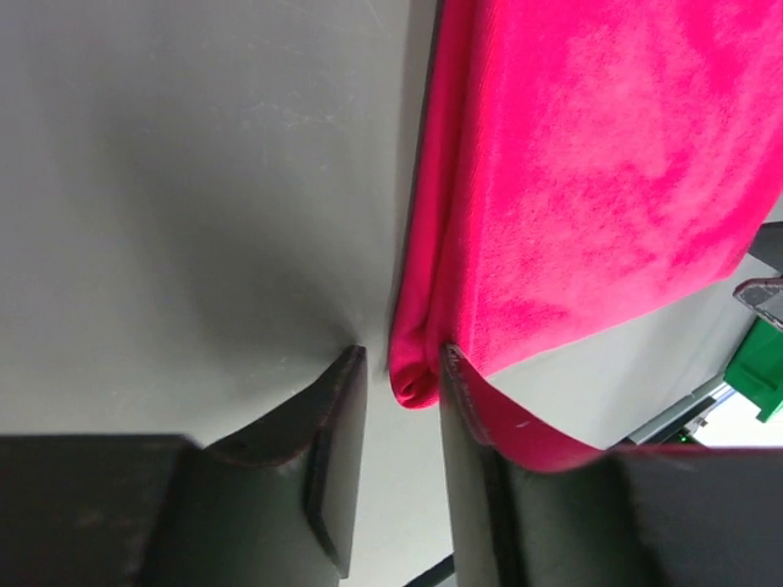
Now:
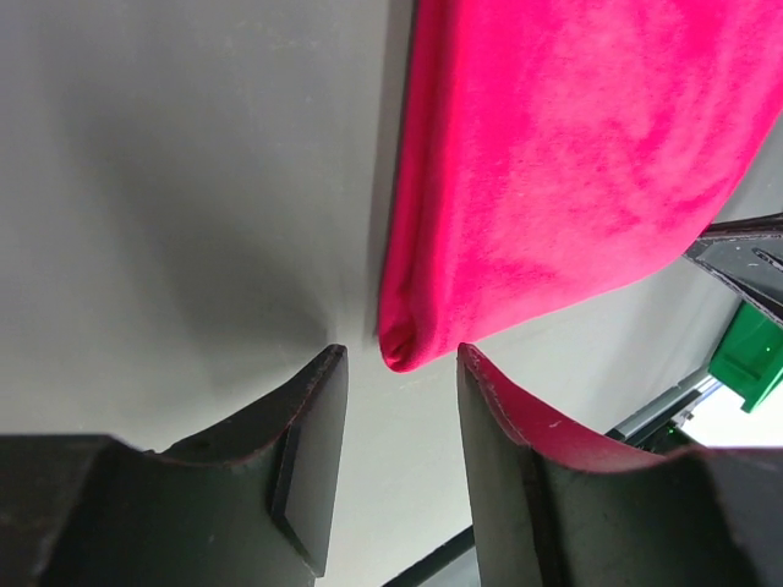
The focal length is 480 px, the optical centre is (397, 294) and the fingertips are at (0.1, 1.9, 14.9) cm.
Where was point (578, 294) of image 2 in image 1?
[590, 328]
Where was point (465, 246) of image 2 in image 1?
[474, 290]
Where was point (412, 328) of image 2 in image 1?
[426, 366]
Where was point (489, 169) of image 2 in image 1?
[500, 219]
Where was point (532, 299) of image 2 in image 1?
[543, 337]
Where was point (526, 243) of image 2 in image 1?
[538, 286]
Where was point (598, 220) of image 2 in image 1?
[614, 261]
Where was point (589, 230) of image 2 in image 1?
[603, 271]
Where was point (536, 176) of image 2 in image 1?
[549, 224]
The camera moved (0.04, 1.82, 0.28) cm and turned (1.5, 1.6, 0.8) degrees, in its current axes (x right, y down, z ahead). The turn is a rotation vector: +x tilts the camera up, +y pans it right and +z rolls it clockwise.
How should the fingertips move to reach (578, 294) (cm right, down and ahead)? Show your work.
Same point in image 1: (590, 328)
Lens distortion: small
Without the rotation = (590, 328) rotated by (-1.5, -1.6, -0.8) degrees = (576, 338)
Disparity in y = 338 - 294 = 44 px
Pixels from centre = 338 - 294 = 44 px
Depth = (focal length · move down - pixels from centre · move ahead) / disparity = (480 · 1.82 - 44 · 0.28) / 44 = (873.6 - 12.32) / 44 = 861.28 / 44 = 19.6 cm
Right of the camera = (x - centre x) · depth / focal length = (578 - 397) · 19.6 / 480 = 7.4 cm
Down from the camera = (y - centre y) · depth / focal length = (294 - 294) · 19.6 / 480 = 0.0 cm
From the fingertips = (right, down, depth) - fingertips = (7.4, 0.0, 19.6) - (0.1, 1.9, 14.9) = (7.3, -1.9, 4.7) cm
Between the fingers? no
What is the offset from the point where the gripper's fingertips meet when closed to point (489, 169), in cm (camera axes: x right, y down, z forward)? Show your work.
Same point in image 1: (500, 219)
Lens distortion: small
Without the rotation = (500, 219) rotated by (-1.5, -1.6, -0.8) degrees = (485, 231)
Disparity in y = 231 - 169 = 62 px
Pixels from centre = 231 - 294 = -63 px
Depth = (focal length · move down - pixels from centre · move ahead) / disparity = (480 · 1.82 - (-63) · 0.28) / 62 = (873.6 - (-17.64)) / 62 = 891.24 / 62 = 14.4 cm
Right of the camera = (x - centre x) · depth / focal length = (489 - 397) · 14.4 / 480 = 2.8 cm
Down from the camera = (y - centre y) · depth / focal length = (169 - 294) · 14.4 / 480 = -3.8 cm
From the fingertips = (right, down, depth) - fingertips = (2.8, -3.8, 14.4) - (0.1, 1.9, 14.9) = (2.7, -5.7, -0.5) cm
Between the fingers? no
